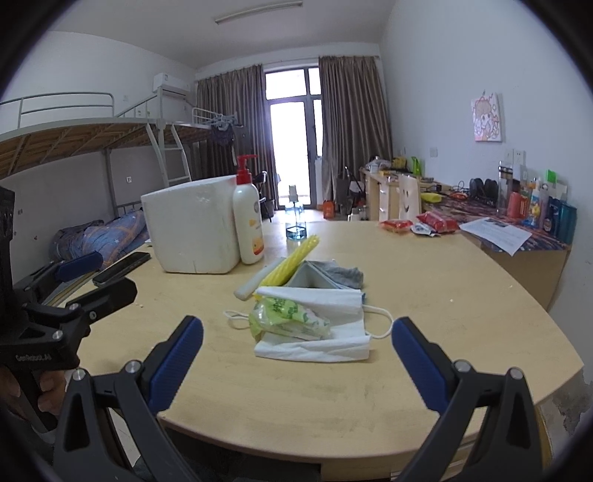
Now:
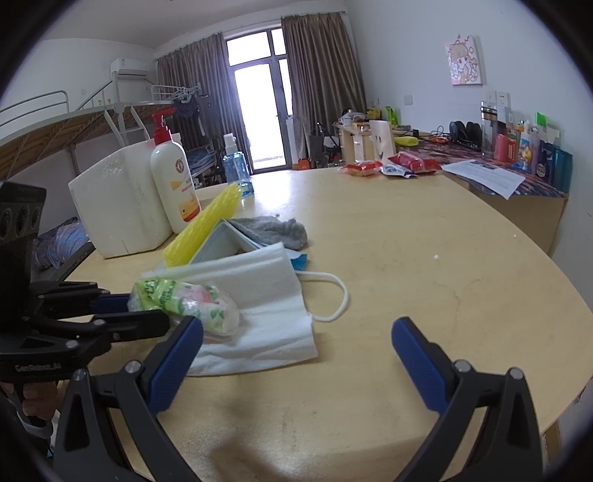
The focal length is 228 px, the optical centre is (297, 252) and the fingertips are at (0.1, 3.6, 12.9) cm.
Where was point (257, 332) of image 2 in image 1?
[334, 338]
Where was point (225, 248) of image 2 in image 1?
[303, 282]
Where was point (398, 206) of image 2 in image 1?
[426, 261]
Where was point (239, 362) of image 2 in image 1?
[319, 354]
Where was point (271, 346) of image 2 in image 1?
[341, 347]
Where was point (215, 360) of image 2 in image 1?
[302, 351]
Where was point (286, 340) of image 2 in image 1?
[352, 344]
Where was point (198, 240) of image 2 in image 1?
[289, 273]
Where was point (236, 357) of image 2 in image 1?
[317, 350]
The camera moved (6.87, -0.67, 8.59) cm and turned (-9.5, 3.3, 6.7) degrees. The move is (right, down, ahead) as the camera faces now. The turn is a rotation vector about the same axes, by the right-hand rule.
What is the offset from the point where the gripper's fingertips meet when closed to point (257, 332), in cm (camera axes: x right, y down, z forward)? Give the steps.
Match in image 1: (334, 338)
Lens distortion: too large to triangulate
Estimated depth ≈ 14.3 cm
Right of the camera ≈ -2.7 cm
Down from the camera ≈ 5.3 cm
From the fingertips = (right, down, depth) - fingertips = (-2.7, 5.3, 14.3) - (0.1, 3.6, 12.9) = (-2.8, 1.7, 1.4) cm
Between the fingers? no
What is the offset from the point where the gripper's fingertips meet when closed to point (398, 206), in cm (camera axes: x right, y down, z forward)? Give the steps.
Match in image 1: (426, 261)
Lens distortion: too large to triangulate
Estimated depth ≈ 30.2 cm
Right of the camera ≈ 14.8 cm
Down from the camera ≈ -6.7 cm
From the fingertips = (right, down, depth) - fingertips = (14.8, -6.7, 30.2) - (0.1, 3.6, 12.9) = (14.7, -10.3, 17.3) cm
Between the fingers? no
